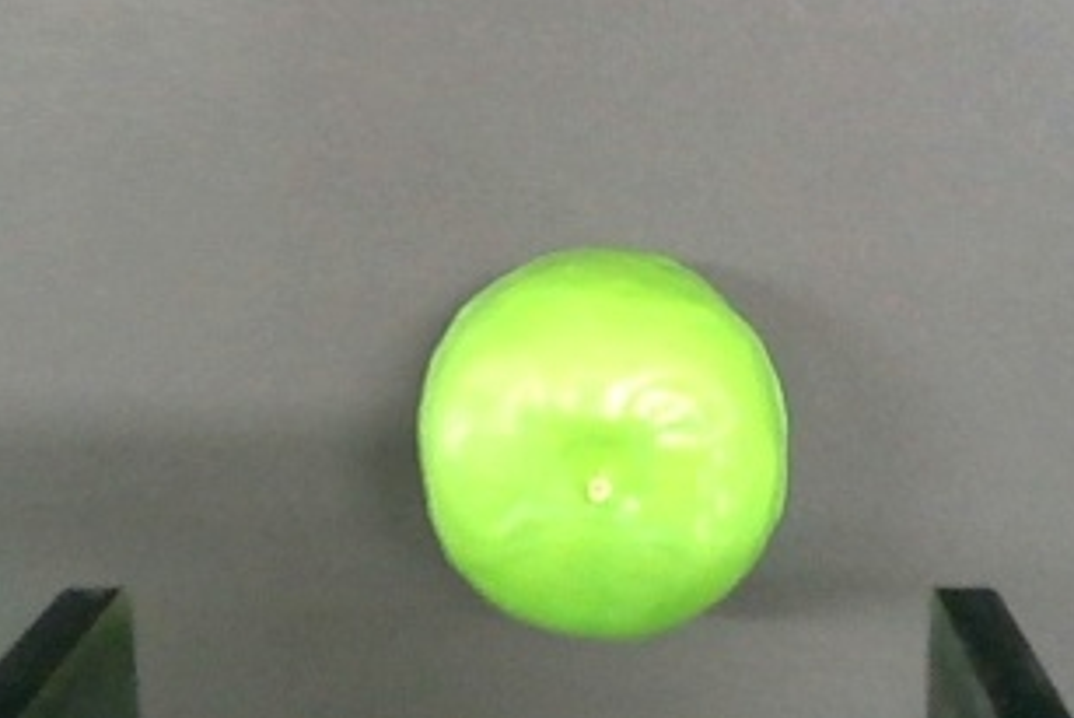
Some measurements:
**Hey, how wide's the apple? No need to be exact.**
3 inches

